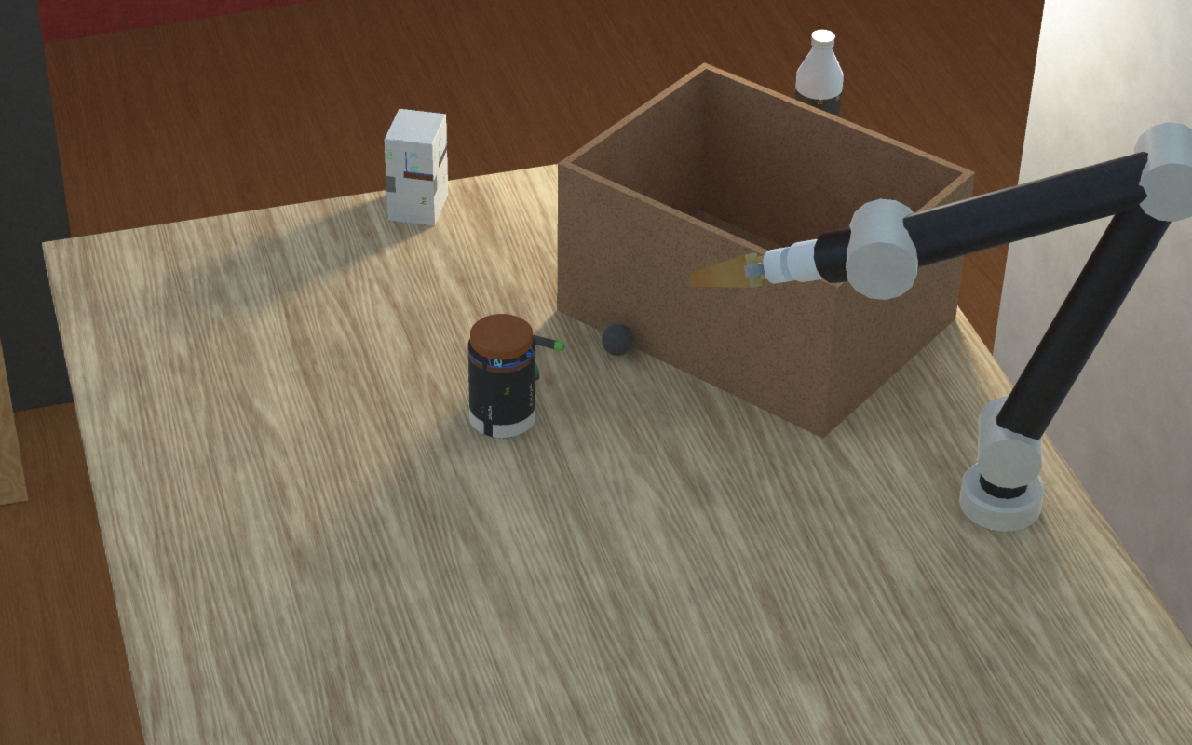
Query: Please report the distance between the lens and the jar located at (502, 375). I need it in meters. Number only.
Result: 2.77
Query: Any idea how far the spot at (1171, 158) is from the box located at (416, 167), in meters? Number only.
Result: 1.08
Query: Give the depth of the spot at (529, 379) relative to the camera. I need it in meters. Number only.
Result: 2.80
Query: The ball located at (616, 339) is how far from the camera, in meters? Number only.
Result: 2.94
